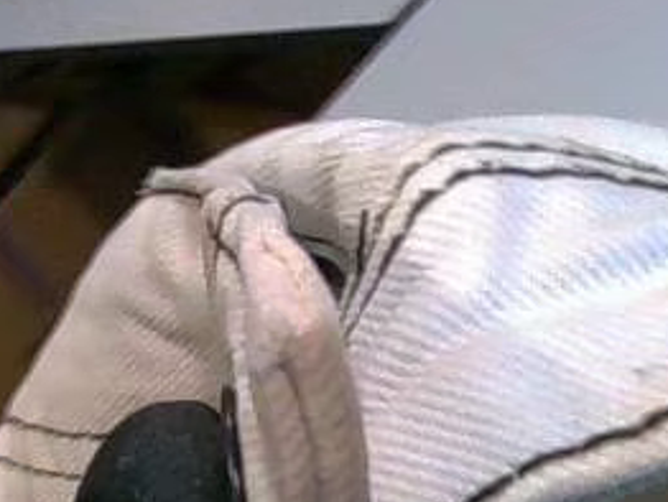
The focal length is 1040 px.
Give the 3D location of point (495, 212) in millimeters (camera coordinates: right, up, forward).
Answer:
(11, 3, 78)

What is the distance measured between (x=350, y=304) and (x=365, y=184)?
0.015 meters

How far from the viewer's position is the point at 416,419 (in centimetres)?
6.4

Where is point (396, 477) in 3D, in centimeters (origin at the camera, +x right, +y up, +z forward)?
(0.4, -1.4, 6.2)

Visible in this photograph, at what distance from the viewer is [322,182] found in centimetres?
8.9

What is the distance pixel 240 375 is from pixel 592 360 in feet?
0.070

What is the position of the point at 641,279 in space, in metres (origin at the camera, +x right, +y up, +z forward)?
(0.020, -0.002, 0.071)

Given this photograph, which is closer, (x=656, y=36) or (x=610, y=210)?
(x=610, y=210)

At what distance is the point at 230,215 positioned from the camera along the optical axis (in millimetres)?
84

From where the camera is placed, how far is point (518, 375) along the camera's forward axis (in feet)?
0.210

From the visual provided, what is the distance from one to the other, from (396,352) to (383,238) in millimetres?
13

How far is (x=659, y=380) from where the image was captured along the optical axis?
0.064m

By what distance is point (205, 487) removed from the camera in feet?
0.211

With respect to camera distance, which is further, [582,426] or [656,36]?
[656,36]

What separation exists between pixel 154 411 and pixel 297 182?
26mm

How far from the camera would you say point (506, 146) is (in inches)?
3.43

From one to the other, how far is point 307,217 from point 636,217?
0.026 metres

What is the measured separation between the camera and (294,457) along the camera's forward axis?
0.198 feet

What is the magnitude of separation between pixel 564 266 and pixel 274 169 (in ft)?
0.113

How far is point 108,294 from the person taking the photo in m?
0.113

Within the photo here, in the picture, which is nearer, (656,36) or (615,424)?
(615,424)
